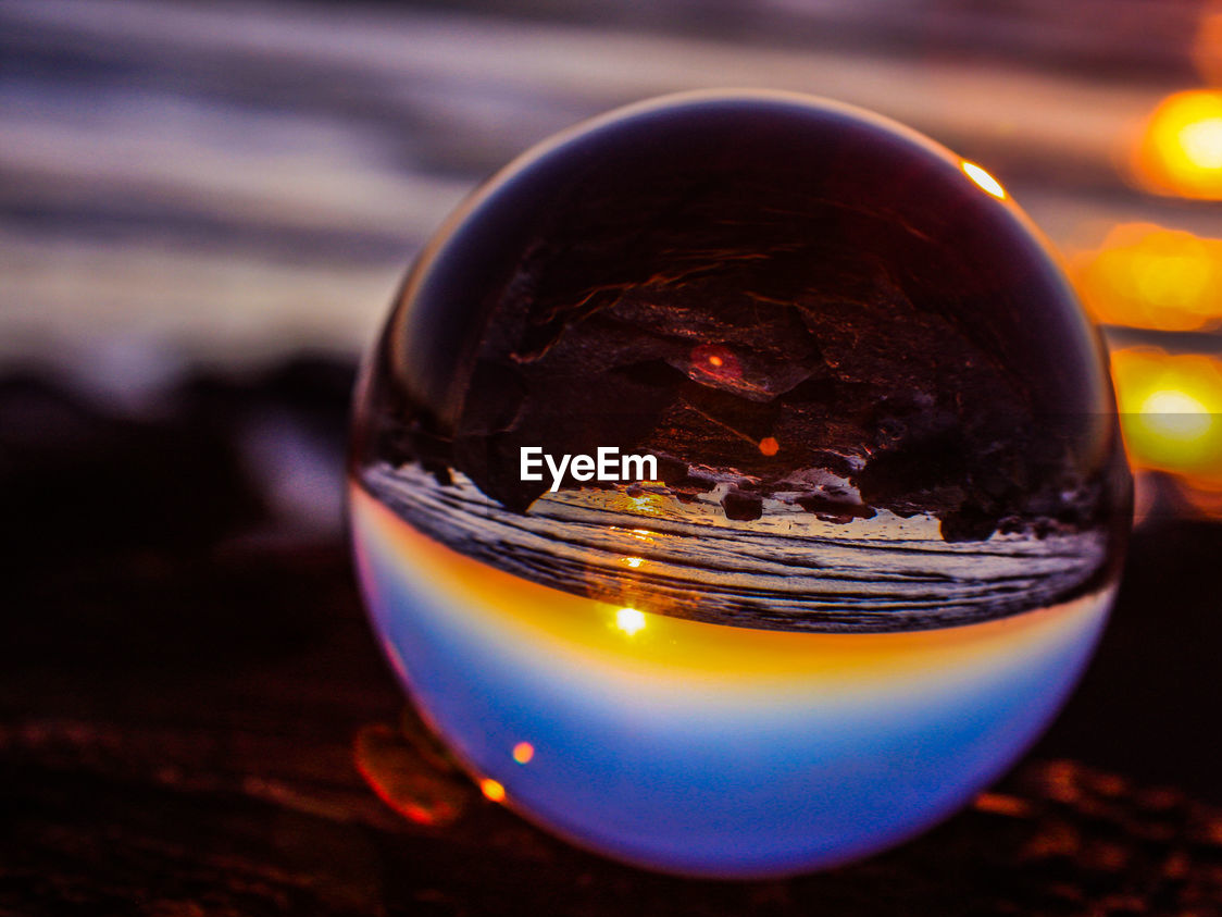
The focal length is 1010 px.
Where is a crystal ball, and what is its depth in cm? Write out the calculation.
Location: (739, 484)
Opposite edges: (695, 874), (778, 99)
Size in pixels = √((778 - 695)² + (874 - 99)²) = 779 px
Real size ≈ 8.0 cm
Distance = focal length · real size / size in pixels = 1010 · 8.0 / 779 = 10.4 cm
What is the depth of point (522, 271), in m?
0.107
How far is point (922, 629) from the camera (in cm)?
10.3
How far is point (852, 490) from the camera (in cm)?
9.7
